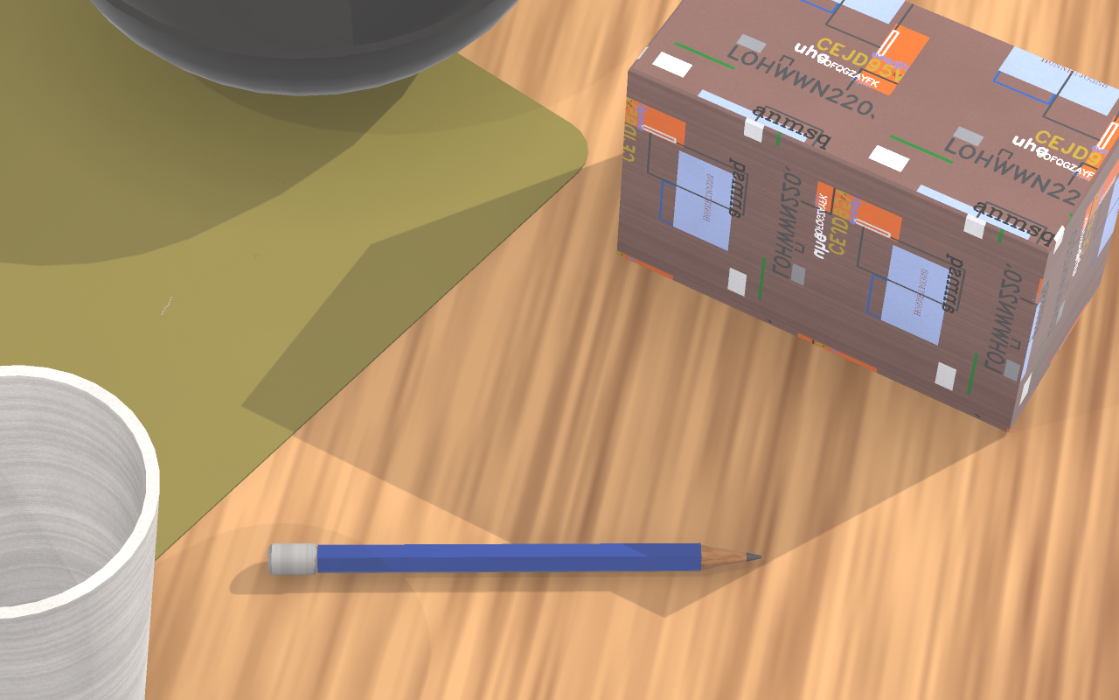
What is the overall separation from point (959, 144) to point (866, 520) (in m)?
0.100

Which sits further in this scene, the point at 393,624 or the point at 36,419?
the point at 393,624

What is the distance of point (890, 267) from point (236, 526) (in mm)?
181

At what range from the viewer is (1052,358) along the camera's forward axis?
2.884 feet

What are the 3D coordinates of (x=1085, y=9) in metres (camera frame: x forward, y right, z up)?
(0.965, 0.155, 0.100)

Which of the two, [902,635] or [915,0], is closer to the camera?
[902,635]

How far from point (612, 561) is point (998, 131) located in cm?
14.7

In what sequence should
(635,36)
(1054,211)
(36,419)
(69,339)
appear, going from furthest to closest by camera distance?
(635,36) > (69,339) > (1054,211) > (36,419)

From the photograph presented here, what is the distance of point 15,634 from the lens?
2.358 ft

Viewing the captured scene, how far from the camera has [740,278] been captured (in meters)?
0.880

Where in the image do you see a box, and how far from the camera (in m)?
(874, 186), 0.825 m

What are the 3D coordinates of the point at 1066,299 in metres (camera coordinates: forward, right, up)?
(0.860, 0.133, 0.013)

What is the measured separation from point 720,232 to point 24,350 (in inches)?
7.43

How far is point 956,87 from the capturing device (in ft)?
2.760

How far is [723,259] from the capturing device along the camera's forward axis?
878 mm

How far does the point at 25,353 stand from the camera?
34.44 inches

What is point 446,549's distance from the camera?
2.726ft

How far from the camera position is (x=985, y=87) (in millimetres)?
842
